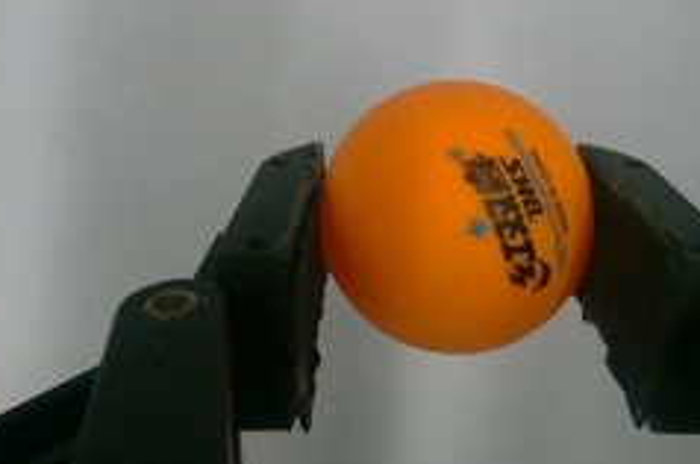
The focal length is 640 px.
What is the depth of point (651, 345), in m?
0.073
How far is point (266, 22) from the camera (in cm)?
20.3
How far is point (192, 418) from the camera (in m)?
0.051
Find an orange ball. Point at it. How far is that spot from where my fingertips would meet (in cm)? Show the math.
Where the fingertips would meet: at (448, 198), depth ≈ 11.4 cm
Orange ball: at (457, 215), depth ≈ 7.0 cm
Forward = object depth − fingertip depth = 7.0 − 11.4 = -4.4 cm
Right of the fingertips ≈ -0.3 cm
Down from the fingertips ≈ -0.1 cm
Straight-line distance = √(forward² + right² + down²) = √((-4.4)² + (-0.3)² + (-0.1)²) = 4.4 cm
